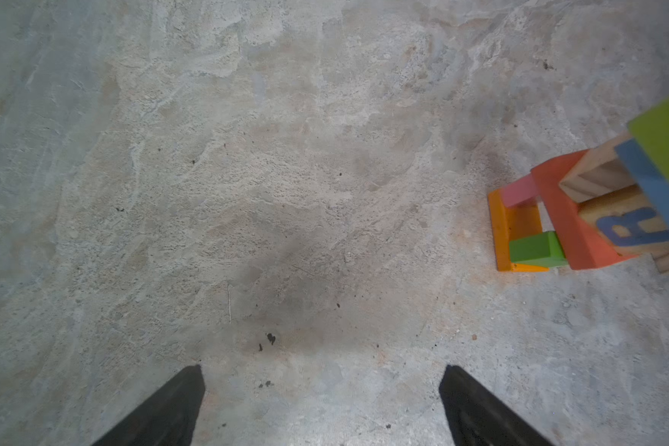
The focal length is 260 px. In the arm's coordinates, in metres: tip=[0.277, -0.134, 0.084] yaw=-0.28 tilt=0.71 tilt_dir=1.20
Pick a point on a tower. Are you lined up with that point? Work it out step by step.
Tower: at (585, 210)
Going straight down, the gripper lands at: (310, 344)
Error right in the image ≈ 0.142 m
Error up in the image ≈ 0.069 m
Image right, in the arm's axes = (cos(yaw), sin(yaw)) = (cos(-0.28), sin(-0.28)) = (0.961, -0.276)
Image up, in the arm's axes = (-sin(yaw), cos(yaw)) = (0.276, 0.961)
Move = error right * image right + error up * image up = 0.142 * (0.961, -0.276) + 0.069 * (0.276, 0.961) = (0.156, 0.027) m
New position = tip + move = (0.277, -0.134) + (0.156, 0.027) = (0.433, -0.107) m
Length of the move = sqrt(0.156^2 + 0.027^2) = 0.158 m
Lined up (within 0.02 m)? 0.158 >= 0.02, so no
